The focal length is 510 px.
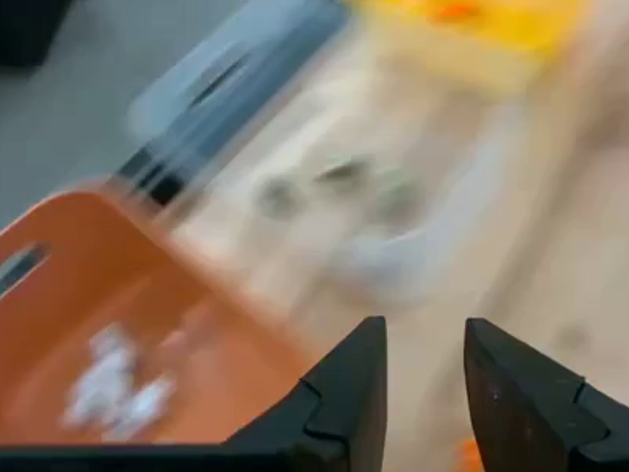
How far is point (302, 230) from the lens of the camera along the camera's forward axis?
333 millimetres

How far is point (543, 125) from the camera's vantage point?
32.9 cm

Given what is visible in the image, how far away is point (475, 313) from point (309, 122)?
0.19 m

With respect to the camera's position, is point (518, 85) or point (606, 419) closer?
point (606, 419)

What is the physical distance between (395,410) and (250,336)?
0.294ft

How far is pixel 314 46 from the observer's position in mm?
409

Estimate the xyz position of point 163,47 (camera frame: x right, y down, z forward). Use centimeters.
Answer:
(-58.5, -73.8, 209.7)

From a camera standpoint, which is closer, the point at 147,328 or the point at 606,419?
the point at 606,419

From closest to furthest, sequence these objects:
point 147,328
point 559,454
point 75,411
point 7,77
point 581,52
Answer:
point 559,454
point 75,411
point 147,328
point 581,52
point 7,77

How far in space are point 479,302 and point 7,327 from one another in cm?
26.4

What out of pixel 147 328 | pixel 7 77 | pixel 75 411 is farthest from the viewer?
pixel 7 77

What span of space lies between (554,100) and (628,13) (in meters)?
0.11

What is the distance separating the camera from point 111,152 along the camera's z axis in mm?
1816

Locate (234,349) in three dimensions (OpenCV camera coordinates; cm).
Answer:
(-4.4, 6.4, 29.3)

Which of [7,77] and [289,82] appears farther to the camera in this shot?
[7,77]

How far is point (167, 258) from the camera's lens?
306 mm

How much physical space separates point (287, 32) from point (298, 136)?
74mm

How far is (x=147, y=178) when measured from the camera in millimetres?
373

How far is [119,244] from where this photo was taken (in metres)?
0.31

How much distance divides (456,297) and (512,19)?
0.25 m

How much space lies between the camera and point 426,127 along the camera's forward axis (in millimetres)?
355

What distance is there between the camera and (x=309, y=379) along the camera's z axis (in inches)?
2.97

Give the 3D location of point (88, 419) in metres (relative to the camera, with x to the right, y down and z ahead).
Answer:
(-0.122, 0.100, 0.289)
